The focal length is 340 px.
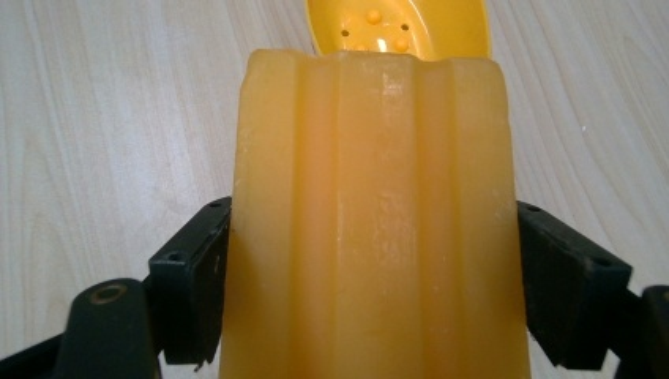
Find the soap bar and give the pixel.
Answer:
(371, 221)

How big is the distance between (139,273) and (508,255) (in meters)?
0.170

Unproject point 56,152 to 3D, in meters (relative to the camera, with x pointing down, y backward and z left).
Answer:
(-0.020, -0.183, 0.150)

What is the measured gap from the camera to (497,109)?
0.082 m

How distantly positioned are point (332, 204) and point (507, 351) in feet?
0.160

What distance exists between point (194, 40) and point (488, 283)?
202 mm

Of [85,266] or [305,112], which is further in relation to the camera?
[85,266]

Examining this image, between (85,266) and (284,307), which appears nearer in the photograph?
(284,307)

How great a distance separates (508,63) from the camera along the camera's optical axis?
20.7 cm

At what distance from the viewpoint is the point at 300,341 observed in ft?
0.238

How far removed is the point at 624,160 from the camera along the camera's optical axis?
7.83 inches

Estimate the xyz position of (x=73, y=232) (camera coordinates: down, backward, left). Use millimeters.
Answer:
(23, -176, 134)

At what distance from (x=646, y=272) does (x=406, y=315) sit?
194mm

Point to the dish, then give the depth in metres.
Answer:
(398,26), 0.191 metres

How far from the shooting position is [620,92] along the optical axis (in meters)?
0.208

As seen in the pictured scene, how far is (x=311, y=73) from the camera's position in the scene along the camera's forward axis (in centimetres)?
8.3

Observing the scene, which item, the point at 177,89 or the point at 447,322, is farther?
the point at 177,89

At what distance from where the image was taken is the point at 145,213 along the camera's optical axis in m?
0.179

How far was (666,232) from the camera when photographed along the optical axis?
19.2cm
